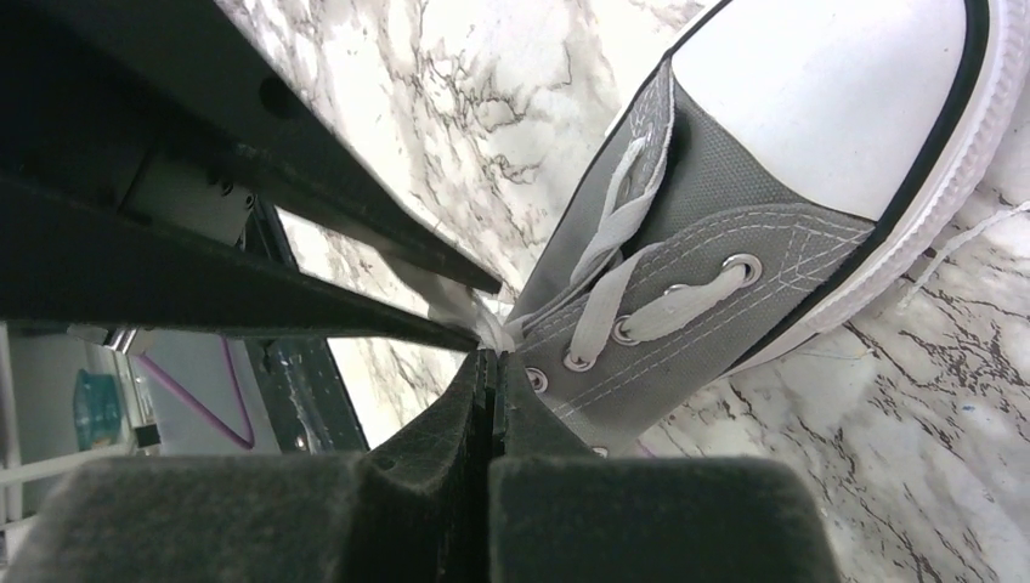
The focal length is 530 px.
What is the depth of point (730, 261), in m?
0.127
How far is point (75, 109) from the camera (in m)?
0.089
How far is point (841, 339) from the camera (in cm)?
15.3
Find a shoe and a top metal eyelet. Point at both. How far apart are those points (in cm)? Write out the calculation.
Shoe: at (785, 170), depth: about 11.9 cm
Top metal eyelet: at (745, 260), depth: about 12.6 cm
Difference across the image: about 2.1 cm
Depth difference = 12.6 - 11.9 = 0.7 cm
Straight-line distance = sqrt(difference across the image^2 + depth difference^2) = sqrt(2.1^2 + 0.7^2) = 2.2 cm
